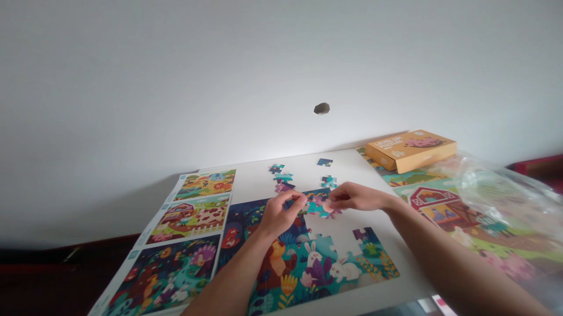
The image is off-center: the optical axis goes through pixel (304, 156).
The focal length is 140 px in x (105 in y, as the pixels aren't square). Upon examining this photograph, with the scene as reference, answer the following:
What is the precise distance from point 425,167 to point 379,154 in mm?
143

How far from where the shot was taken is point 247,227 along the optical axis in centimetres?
30.5

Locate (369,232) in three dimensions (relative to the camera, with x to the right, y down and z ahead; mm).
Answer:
(134, 210, 284)

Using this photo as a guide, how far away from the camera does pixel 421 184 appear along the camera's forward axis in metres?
0.372

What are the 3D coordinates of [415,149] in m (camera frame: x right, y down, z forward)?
(0.321, -0.023, 0.398)

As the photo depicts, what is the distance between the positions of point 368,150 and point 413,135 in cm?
16.6

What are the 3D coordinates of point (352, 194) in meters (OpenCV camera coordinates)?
(0.093, 0.100, 0.267)

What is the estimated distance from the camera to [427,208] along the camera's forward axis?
31.8 centimetres

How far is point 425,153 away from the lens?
390mm

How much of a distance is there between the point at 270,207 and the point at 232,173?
25.9cm

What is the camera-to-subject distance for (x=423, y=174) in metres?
0.398

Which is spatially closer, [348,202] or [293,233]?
[348,202]

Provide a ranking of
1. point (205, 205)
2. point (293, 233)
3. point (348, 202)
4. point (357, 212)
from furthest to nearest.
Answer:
point (205, 205) > point (357, 212) > point (293, 233) > point (348, 202)

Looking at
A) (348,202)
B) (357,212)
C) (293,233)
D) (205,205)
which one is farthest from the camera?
(205,205)

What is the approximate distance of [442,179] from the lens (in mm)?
383

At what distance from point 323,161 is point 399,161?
22.1 centimetres

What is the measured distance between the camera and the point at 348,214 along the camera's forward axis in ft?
1.046

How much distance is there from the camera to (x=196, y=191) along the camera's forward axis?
39.4 centimetres

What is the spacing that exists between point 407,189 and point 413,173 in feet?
0.268

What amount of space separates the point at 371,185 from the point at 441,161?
248 millimetres

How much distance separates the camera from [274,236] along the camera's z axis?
23.9 cm

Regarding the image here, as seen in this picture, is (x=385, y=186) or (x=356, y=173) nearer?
(x=385, y=186)

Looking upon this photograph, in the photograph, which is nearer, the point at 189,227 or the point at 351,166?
the point at 189,227
